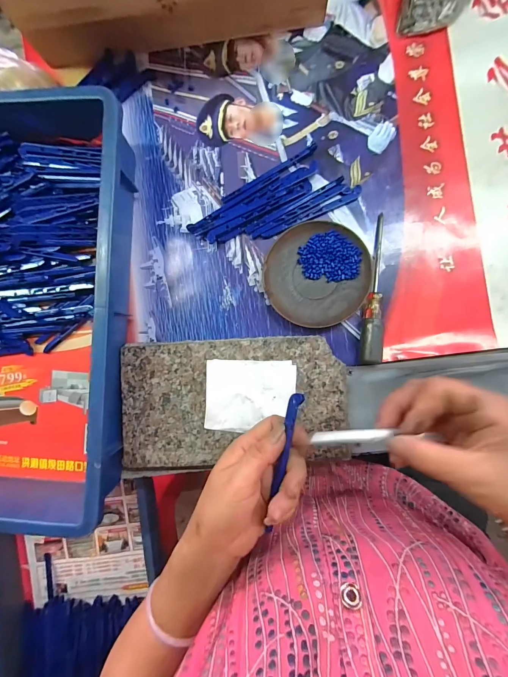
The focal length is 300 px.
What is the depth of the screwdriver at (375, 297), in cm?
32.6
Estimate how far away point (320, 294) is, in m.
0.33
